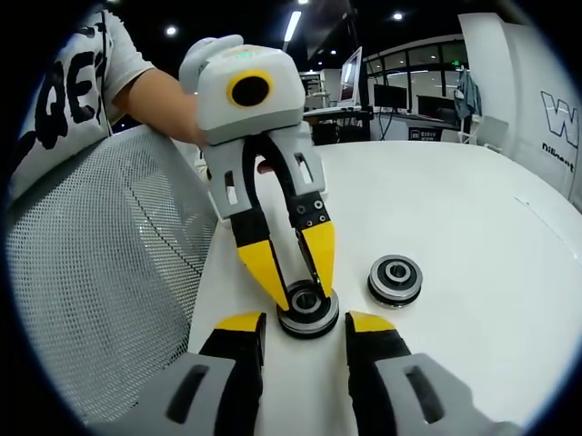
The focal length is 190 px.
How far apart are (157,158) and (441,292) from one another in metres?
0.355

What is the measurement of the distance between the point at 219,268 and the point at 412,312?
7.09 inches

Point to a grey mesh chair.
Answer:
(99, 272)

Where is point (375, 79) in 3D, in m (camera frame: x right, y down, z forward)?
(1.755, -3.378, 3.326)

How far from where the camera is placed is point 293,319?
111 millimetres

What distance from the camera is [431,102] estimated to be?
207.5 centimetres

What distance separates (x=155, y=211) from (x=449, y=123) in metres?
2.749

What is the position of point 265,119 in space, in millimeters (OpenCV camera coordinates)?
(-24, -73, 119)

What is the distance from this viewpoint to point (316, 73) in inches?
144.74

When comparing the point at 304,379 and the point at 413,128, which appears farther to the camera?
the point at 413,128

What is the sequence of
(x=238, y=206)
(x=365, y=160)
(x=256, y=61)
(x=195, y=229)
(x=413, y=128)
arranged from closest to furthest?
(x=256, y=61) < (x=238, y=206) < (x=195, y=229) < (x=365, y=160) < (x=413, y=128)

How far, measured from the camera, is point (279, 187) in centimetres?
32.7

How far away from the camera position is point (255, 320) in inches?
3.75

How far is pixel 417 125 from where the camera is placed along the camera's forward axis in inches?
61.27

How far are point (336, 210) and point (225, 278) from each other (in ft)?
0.511

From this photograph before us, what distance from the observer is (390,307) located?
0.123m

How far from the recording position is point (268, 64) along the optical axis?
0.274ft
